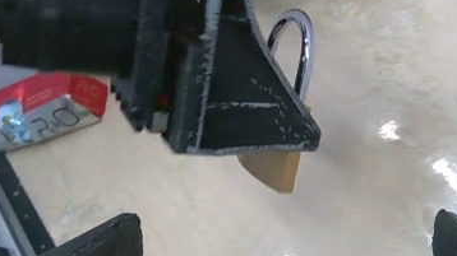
how much further does the gripper need to advance to be level with the brass padlock at column 275, row 168
(A) 1.3 in
(B) 2.3 in
(C) 0.8 in
(D) 3.9 in
Answer: (D)
Are the gripper and the brass padlock at column 275, row 168 aligned to within 2 in?
(A) Yes
(B) No
Answer: (B)
